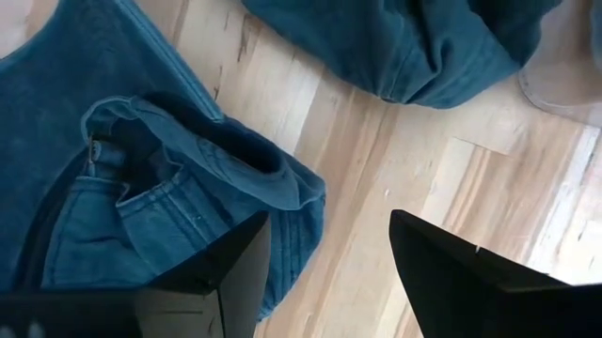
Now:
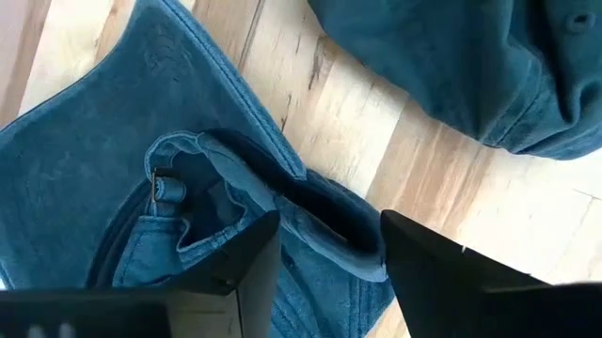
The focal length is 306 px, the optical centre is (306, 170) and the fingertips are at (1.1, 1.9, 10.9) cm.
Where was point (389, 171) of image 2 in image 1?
[312, 132]
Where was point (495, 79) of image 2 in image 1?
[378, 39]
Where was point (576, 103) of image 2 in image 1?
[438, 56]
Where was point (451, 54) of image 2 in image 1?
[349, 23]
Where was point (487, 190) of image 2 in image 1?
[395, 143]
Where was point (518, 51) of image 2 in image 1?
[393, 15]
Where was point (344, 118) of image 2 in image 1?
[271, 86]
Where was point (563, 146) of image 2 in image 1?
[438, 95]
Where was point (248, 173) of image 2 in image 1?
[177, 126]
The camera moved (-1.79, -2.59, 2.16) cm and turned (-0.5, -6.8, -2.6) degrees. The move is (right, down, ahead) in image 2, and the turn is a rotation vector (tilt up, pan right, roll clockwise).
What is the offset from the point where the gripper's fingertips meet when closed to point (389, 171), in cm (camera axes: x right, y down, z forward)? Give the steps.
Same point in image 1: (312, 132)
Lens distortion: small
Corrected for the turn = (312, 132) rotated by (0.5, 6.8, 2.6) degrees = (350, 130)
Shift in y = 130 - 171 = -41 px
Pixels from centre = 130 - 170 = -40 px
Depth = (focal length * move down - pixels from centre * move ahead) / shift = (306 * (-2.59) - (-40) * 2.16) / (-41) = (-792.54 - (-86.4)) / (-41) = -706.14 / (-41) = 17.2 cm
Right of the camera = (x - centre x) * depth / focal length = (389 - 306) * 17.2 / 306 = 4.7 cm
Down from the camera = (y - centre y) * depth / focal length = (171 - 170) * 17.2 / 306 = 0.1 cm
Offset = (right, down, depth) - fingertips = (4.7, 0.1, 17.2) - (1.1, 1.9, 10.9) = (3.6, -1.8, 6.3) cm
Between the fingers? no
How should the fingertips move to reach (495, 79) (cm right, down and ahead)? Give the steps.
Same point in image 1: (378, 39)
Lens distortion: small
Corrected for the turn = (378, 39) rotated by (0.5, 6.8, 2.6) degrees = (424, 35)
Shift in x = 424 - 495 = -71 px
Pixels from centre = 424 - 306 = 118 px
Depth = (focal length * move right - pixels from centre * move ahead) / shift = (306 * (-1.79) - 118 * 2.16) / (-71) = (-547.74 - 254.88) / (-71) = -802.62 / (-71) = 11.3 cm
Right of the camera = (x - centre x) * depth / focal length = (495 - 306) * 11.3 / 306 = 7.0 cm
Down from the camera = (y - centre y) * depth / focal length = (79 - 170) * 11.3 / 306 = -3.4 cm
Offset = (right, down, depth) - fingertips = (7.0, -3.4, 11.3) - (1.1, 1.9, 10.9) = (5.9, -5.3, 0.4) cm
Between the fingers? no
